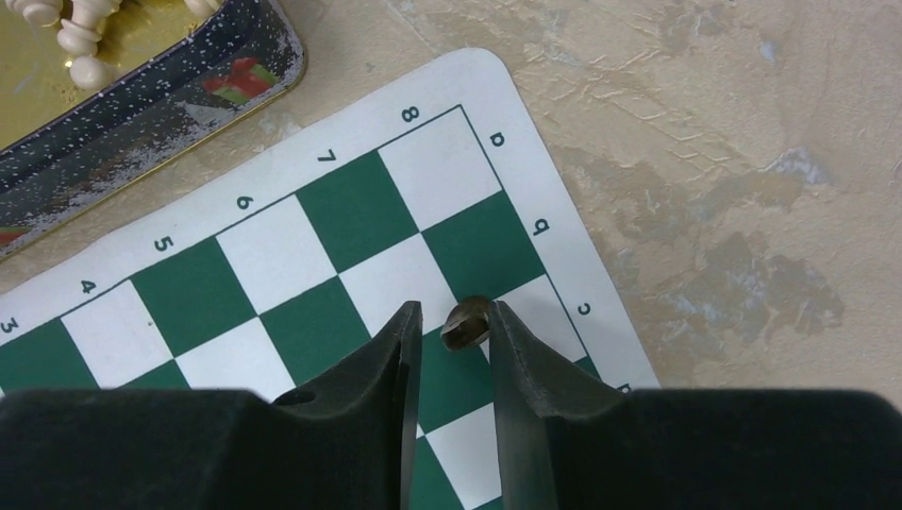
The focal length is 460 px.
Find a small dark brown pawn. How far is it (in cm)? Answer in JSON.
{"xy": [465, 329], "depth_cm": 17.0}
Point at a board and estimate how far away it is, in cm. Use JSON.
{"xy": [405, 204], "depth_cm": 18.2}
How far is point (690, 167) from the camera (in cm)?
18.0
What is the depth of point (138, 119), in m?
0.145
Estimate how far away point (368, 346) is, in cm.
10.3
